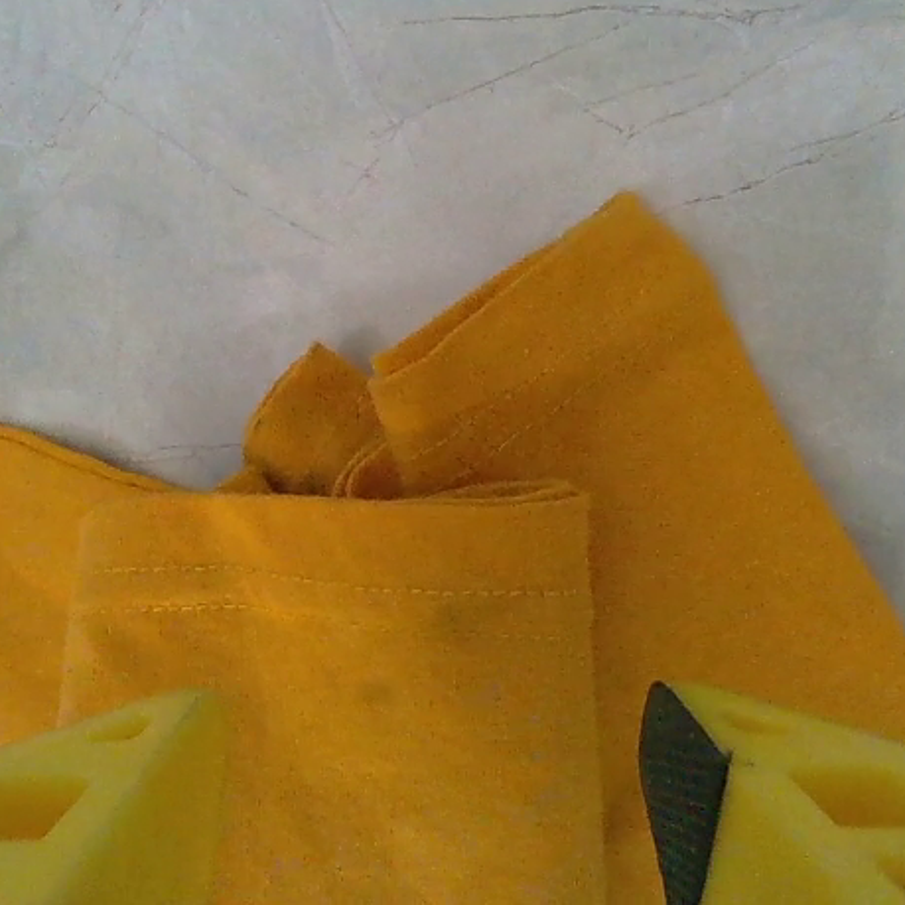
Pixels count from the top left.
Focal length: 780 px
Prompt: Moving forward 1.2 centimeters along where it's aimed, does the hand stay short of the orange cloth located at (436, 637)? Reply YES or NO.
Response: YES

